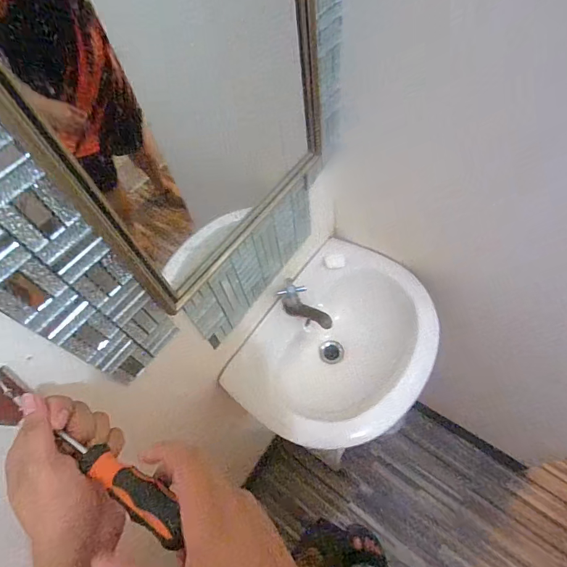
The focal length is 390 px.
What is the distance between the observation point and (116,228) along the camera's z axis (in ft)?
1.154

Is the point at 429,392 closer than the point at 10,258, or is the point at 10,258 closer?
the point at 10,258

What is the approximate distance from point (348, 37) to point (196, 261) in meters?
0.525

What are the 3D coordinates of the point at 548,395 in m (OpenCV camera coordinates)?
(0.385, 0.163, 0.559)

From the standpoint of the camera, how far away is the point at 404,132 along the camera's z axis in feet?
2.267

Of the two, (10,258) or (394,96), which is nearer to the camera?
(10,258)

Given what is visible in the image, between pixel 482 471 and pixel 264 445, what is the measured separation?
366mm

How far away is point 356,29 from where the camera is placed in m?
0.688

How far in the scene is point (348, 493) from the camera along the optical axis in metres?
0.688

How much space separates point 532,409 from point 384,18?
67.5cm

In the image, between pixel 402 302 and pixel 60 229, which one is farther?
pixel 402 302

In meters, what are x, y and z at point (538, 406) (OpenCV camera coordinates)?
(0.385, 0.185, 0.581)

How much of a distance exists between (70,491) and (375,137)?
71.0cm

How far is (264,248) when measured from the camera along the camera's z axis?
2.128 ft

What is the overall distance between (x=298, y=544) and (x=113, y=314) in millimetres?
540

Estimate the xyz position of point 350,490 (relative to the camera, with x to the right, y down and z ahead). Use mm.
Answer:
(118, 367, 688)

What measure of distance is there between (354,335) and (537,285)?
0.407 m

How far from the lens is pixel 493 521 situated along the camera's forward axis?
58.5 cm

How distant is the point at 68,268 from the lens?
352 mm

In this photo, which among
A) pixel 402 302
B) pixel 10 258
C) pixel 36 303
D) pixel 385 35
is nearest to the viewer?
pixel 10 258

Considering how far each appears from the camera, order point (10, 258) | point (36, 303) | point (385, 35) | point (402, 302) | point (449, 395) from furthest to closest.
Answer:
point (402, 302)
point (449, 395)
point (385, 35)
point (36, 303)
point (10, 258)

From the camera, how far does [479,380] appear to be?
0.675m

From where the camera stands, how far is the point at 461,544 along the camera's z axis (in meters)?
0.606
